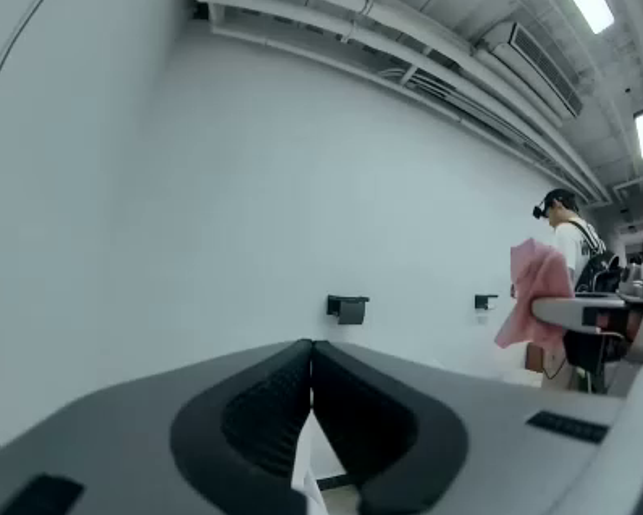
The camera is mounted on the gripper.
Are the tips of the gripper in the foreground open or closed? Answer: Closed at the tips
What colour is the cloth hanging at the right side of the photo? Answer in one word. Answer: Pink
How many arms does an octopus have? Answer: Eight arms
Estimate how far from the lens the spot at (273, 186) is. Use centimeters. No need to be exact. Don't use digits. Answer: One hundred fourteen centimetres.
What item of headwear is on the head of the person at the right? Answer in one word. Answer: Cap
